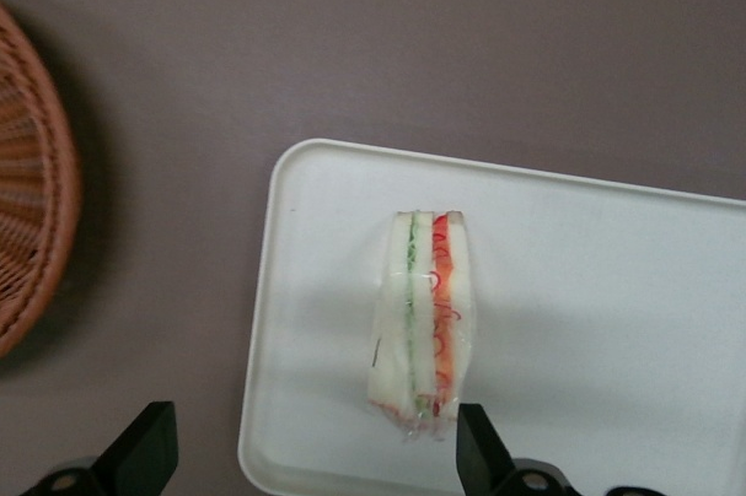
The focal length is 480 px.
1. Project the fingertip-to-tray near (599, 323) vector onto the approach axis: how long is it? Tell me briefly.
Approximately 17.6 cm.
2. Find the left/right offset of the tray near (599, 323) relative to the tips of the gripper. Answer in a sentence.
That's 18.9 cm right.
